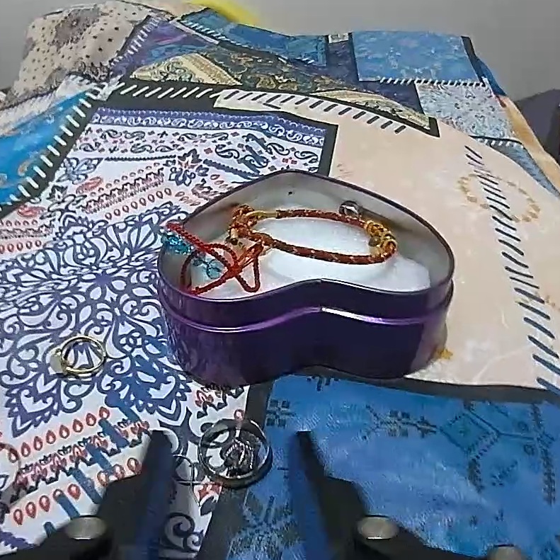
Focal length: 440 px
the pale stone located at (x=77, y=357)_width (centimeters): 2.2
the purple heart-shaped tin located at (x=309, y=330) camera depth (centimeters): 13.3
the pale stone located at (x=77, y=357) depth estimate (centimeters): 16.1
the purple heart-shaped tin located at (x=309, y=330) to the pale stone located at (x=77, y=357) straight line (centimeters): 8.7
